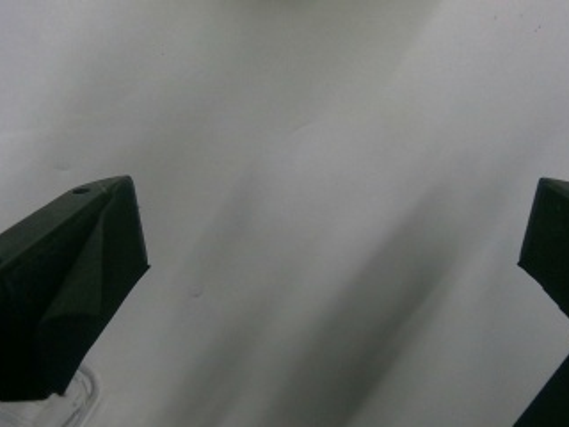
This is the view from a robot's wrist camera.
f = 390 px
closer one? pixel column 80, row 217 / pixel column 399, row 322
It looks like pixel column 80, row 217 is nearer.

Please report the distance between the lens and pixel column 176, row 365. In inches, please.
Looks like 5.2 inches.

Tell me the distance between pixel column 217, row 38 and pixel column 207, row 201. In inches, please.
~2.0 inches

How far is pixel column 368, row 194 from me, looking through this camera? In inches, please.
It's roughly 4.8 inches from the lens.

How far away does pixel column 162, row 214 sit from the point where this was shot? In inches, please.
I'd say 5.0 inches.

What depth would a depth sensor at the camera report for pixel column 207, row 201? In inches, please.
About 4.9 inches.

